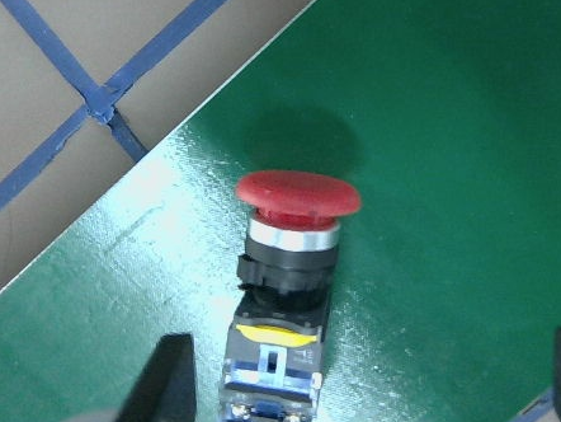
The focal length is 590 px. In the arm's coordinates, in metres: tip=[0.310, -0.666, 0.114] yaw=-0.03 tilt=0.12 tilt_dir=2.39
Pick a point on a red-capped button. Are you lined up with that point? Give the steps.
Red-capped button: pixel (291, 200)
Going straight down, the gripper lands at: (373, 303)
Gap right in the picture ≈ -0.024 m
Gap up in the picture ≈ 0.037 m
Picture right, in the arm's axes = (cos(yaw), sin(yaw)) = (cos(-0.03), sin(-0.03)) = (1.000, -0.030)
Picture up, in the arm's axes = (-sin(yaw), cos(yaw)) = (0.030, 1.000)
Move = gap right · picture right + gap up · picture up = -0.024 · (1.000, -0.030) + 0.037 · (0.030, 1.000) = (-0.023, 0.038) m
Target = tip + move = (0.310, -0.666) + (-0.023, 0.038) = (0.287, -0.628) m
Length of the move = √((-0.023)² + 0.038²) = 0.044 m
Lined up (within 0.02 m)? 0.044 ≥ 0.02, so no
